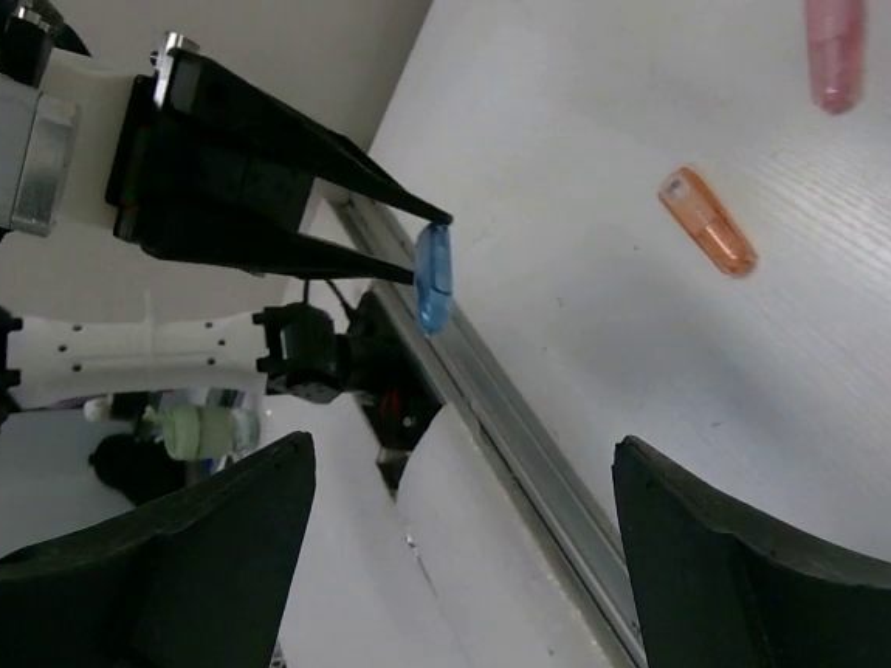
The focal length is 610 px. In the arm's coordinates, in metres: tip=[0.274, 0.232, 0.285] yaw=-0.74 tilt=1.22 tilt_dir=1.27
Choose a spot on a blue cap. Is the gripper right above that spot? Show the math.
Blue cap: pixel (433, 262)
Going straight down, the gripper lands at: (856, 455)
Error right in the image ≈ -0.079 m
Error up in the image ≈ 0.076 m
Image right, in the arm's axes = (cos(yaw), sin(yaw)) = (cos(-0.74), sin(-0.74)) = (0.738, -0.674)
Image up, in the arm's axes = (-sin(yaw), cos(yaw)) = (0.674, 0.738)
Move = error right × image right + error up × image up = -0.079 × (0.738, -0.674) + 0.076 × (0.674, 0.738) = (-0.007, 0.109) m
New position = tip + move = (0.274, 0.232) + (-0.007, 0.109) = (0.267, 0.341) m
Distance to move = √((-0.007)² + 0.109²) = 0.109 m
Lined up (within 0.02 m)? 0.109 ≥ 0.02, so no
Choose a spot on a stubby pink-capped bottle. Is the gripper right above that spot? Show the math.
Stubby pink-capped bottle: pixel (832, 58)
Going straight down, the gripper lands at: (856, 455)
Error right in the image ≈ 0.011 m (measured in the arm's xy plane; from this camera angle, the point appears left of the landing spot)
Error up in the image ≈ 0.218 m
Image right, in the arm's axes = (cos(yaw), sin(yaw)) = (cos(-0.74), sin(-0.74)) = (0.738, -0.674)
Image up, in the arm's axes = (-sin(yaw), cos(yaw)) = (0.674, 0.738)
Move = error right × image right + error up × image up = 0.011 × (0.738, -0.674) + 0.218 × (0.674, 0.738) = (0.155, 0.153) m
New position = tip + move = (0.274, 0.232) + (0.155, 0.153) = (0.429, 0.385) m
Distance to move = √(0.155² + 0.153²) = 0.218 m
Lined up (within 0.02 m)? 0.218 ≥ 0.02, so no
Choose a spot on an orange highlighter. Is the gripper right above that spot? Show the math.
Orange highlighter: pixel (687, 197)
Going straight down, the gripper lands at: (856, 455)
Error right in the image ≈ -0.082 m
Error up in the image ≈ 0.167 m
Image right, in the arm's axes = (cos(yaw), sin(yaw)) = (cos(-0.74), sin(-0.74)) = (0.738, -0.674)
Image up, in the arm's axes = (-sin(yaw), cos(yaw)) = (0.674, 0.738)
Move = error right × image right + error up × image up = -0.082 × (0.738, -0.674) + 0.167 × (0.674, 0.738) = (0.052, 0.179) m
New position = tip + move = (0.274, 0.232) + (0.052, 0.179) = (0.326, 0.411) m
Distance to move = √(0.052² + 0.179²) = 0.186 m
Lined up (within 0.02 m)? 0.186 ≥ 0.02, so no
